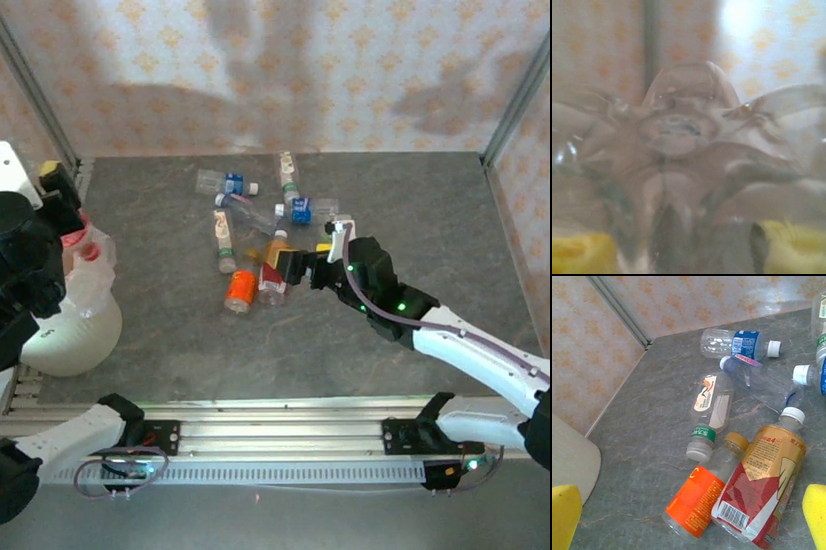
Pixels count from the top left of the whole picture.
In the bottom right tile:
**Question:** Relative distance to fingertips: is the green-banded bottle at (709,410) or the red-and-gold bottle at (763,490) closer?
**Answer:** the red-and-gold bottle

**Question:** Say how the jaws should travel, in their own frame, to arrive at the orange-labelled bottle at (697,501). [centimeters] Roughly is fine.
**Answer:** right: 1 cm, down: 16 cm, forward: 14 cm

